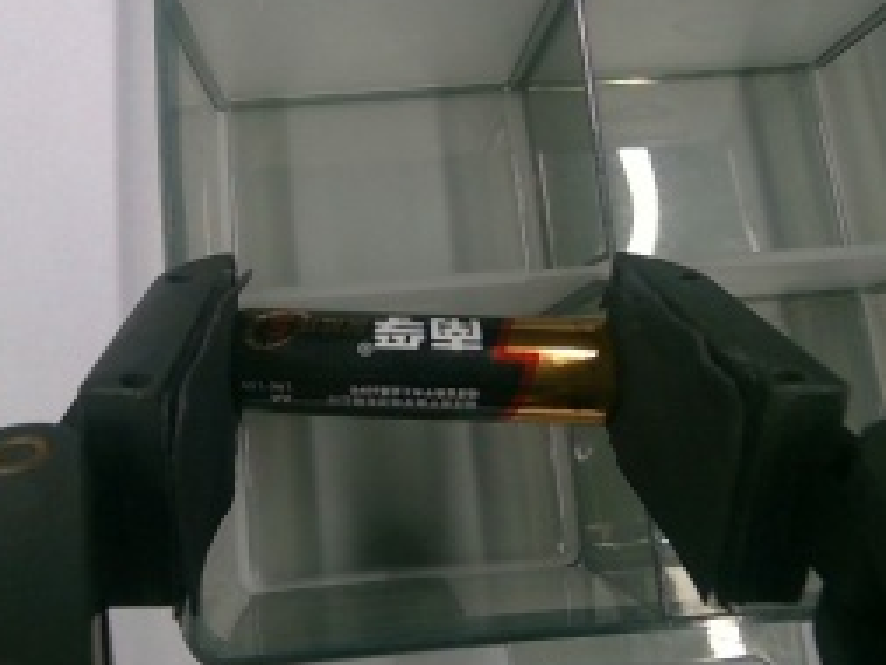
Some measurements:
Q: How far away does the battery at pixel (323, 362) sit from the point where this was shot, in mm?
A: 84 millimeters
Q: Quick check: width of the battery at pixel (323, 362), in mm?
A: 11 millimeters
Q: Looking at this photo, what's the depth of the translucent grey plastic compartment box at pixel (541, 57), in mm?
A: 143 millimeters
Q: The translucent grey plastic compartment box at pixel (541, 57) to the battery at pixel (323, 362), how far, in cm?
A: 8.6 centimeters
